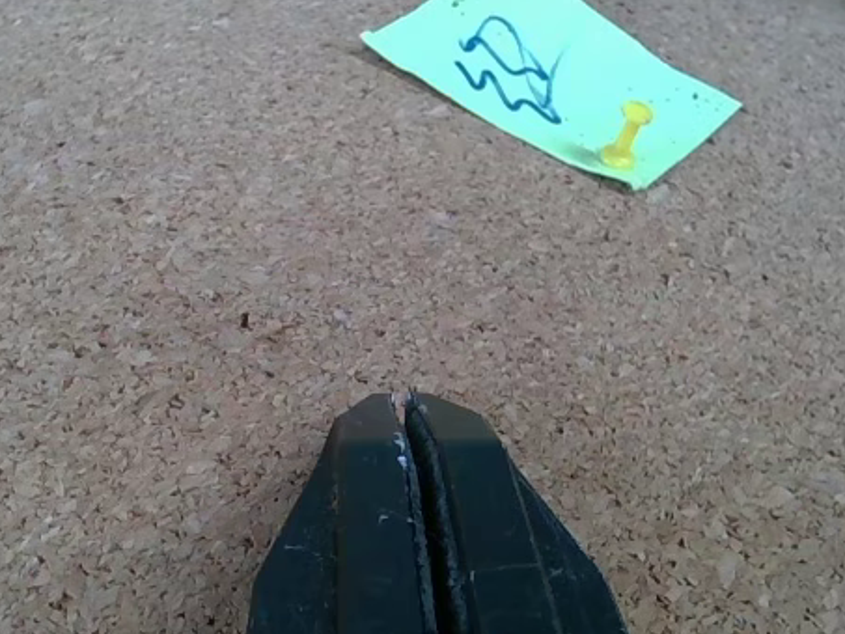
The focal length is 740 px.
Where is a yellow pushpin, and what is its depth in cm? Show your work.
Position in the image: (629, 135)
Opposite edges: (614, 166), (639, 102)
Span in the image = sqrt((639 - 614)^2 + (166 - 102)^2) = 69 px
Actual span ≈ 1.4 cm
Distance = focal length * actual span / span in the image = 740 * 1.4 / 69 = 15.0 cm
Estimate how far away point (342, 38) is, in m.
0.183
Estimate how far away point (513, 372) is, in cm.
12.0
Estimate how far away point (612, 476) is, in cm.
10.9
